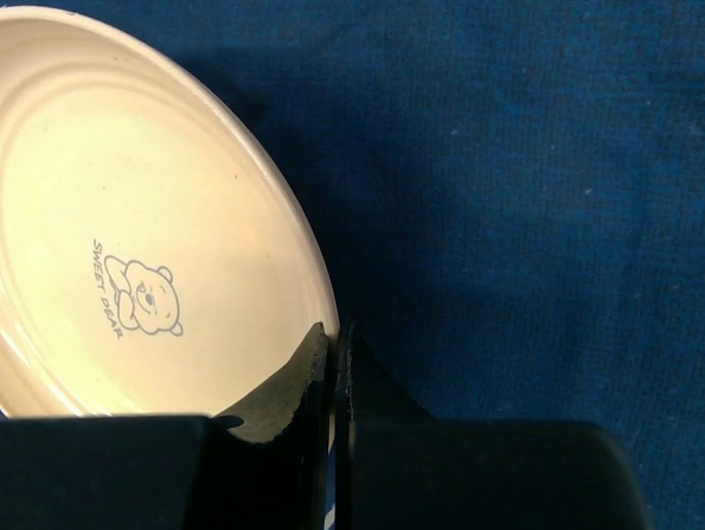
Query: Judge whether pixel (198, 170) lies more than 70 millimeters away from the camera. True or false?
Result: True.
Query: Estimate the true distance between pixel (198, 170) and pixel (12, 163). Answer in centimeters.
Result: The distance is about 9.3 centimeters.
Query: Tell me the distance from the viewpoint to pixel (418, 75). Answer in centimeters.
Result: 16.4 centimeters.
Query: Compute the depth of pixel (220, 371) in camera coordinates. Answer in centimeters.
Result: Roughly 18.9 centimeters.
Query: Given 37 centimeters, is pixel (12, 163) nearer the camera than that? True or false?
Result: True.
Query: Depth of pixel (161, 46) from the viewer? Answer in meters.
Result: Close to 0.201 meters.
